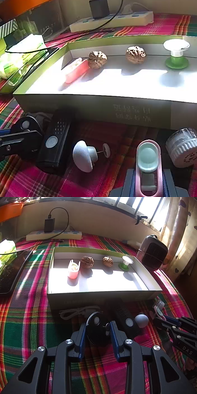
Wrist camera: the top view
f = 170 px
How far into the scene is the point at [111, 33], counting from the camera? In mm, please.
about 398 mm
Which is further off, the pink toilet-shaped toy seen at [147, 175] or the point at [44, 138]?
the point at [44, 138]
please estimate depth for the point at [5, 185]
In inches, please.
about 6.2 in
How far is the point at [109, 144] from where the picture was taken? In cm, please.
about 15.4 cm
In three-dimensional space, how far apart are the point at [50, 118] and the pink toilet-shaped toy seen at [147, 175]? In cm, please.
about 13.1 cm
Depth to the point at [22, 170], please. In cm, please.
about 16.5 cm
